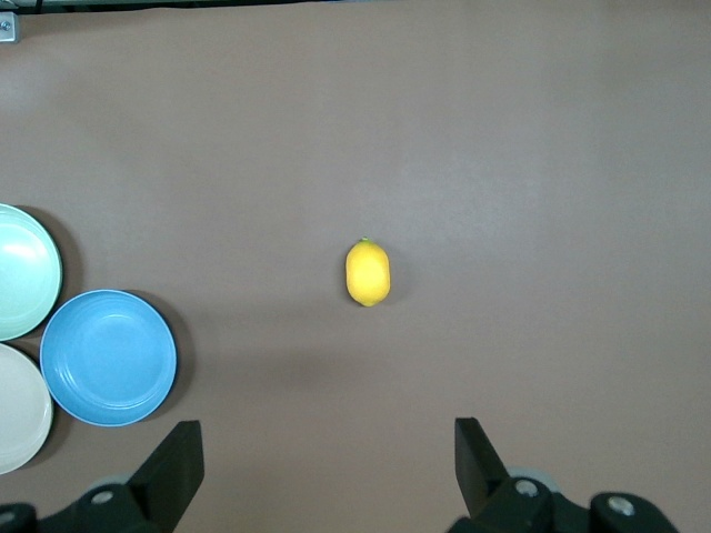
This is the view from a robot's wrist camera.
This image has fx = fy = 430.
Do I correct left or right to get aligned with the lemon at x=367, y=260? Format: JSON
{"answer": "right"}
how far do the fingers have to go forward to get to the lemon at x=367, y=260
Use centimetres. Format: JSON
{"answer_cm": 39}
